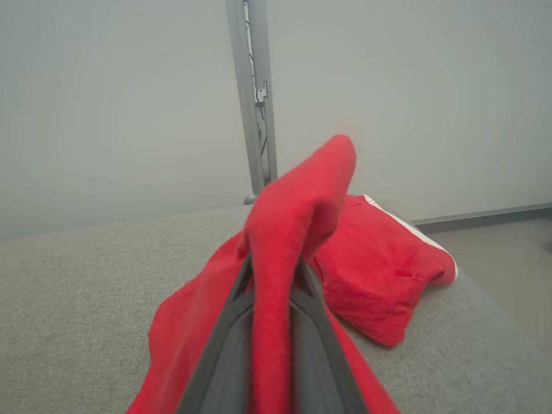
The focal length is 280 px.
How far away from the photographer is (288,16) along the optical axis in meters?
0.601

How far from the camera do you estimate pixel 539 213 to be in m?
1.009

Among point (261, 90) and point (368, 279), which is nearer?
point (368, 279)

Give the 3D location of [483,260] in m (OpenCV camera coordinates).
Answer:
(0.657, 0.170, 0.892)

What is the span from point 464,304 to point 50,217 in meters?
0.885

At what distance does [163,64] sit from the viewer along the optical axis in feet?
1.996

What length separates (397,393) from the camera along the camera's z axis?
20.1cm

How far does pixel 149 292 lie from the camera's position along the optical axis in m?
0.299

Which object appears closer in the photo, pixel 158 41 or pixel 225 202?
pixel 158 41

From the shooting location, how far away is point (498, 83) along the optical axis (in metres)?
0.742

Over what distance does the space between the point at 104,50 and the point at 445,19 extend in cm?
71.9

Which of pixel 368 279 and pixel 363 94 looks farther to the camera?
pixel 363 94

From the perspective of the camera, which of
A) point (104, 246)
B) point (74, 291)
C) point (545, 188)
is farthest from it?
point (545, 188)

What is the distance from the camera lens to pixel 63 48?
56.6cm

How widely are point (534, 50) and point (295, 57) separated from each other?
0.603m

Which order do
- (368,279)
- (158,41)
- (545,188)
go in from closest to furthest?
(368,279), (158,41), (545,188)

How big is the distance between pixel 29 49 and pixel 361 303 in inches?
29.87

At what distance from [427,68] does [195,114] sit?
21.60 inches

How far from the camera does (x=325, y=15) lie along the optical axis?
0.607 m

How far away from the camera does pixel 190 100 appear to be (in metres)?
0.647

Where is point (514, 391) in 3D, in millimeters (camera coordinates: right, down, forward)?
(182, 140, 201)

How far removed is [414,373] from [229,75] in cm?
63.0

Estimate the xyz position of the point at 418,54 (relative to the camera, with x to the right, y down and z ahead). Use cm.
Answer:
(32.2, -34.4, 66.7)
